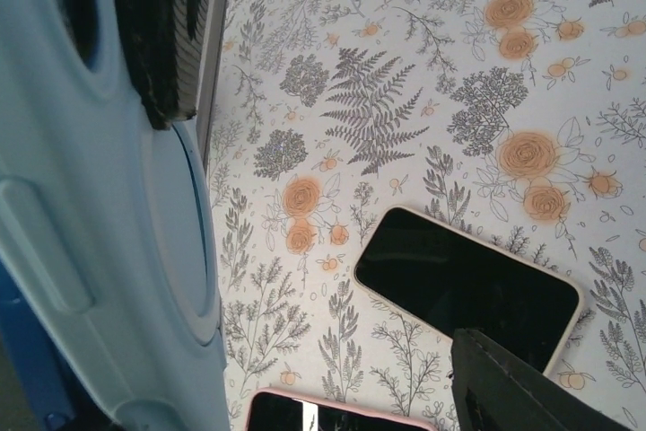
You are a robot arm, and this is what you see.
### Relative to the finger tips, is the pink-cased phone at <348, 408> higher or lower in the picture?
lower

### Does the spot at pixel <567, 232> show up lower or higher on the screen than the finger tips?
higher

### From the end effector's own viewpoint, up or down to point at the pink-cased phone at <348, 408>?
down

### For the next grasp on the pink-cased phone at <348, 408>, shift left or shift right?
right

